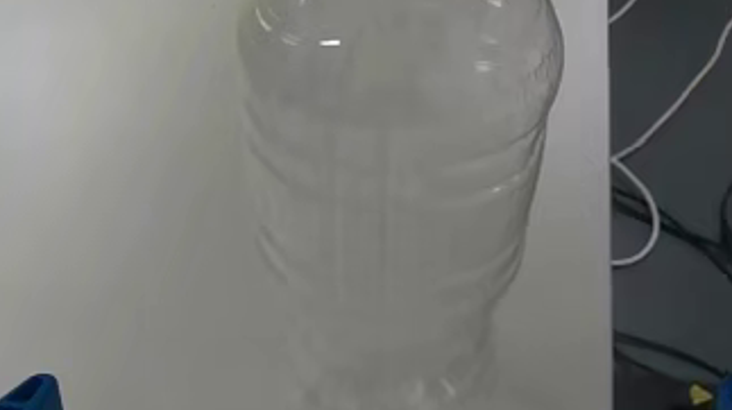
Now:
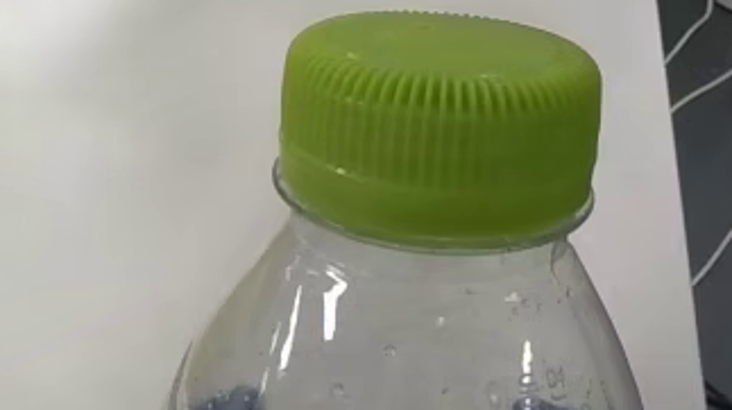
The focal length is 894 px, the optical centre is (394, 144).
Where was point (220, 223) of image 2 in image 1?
out of view
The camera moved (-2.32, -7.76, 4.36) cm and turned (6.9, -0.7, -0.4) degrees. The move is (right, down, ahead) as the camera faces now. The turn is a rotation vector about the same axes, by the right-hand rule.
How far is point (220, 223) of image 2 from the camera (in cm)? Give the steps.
Same point in image 1: out of view, so can't triangulate
Estimated depth ≈ 45.7 cm
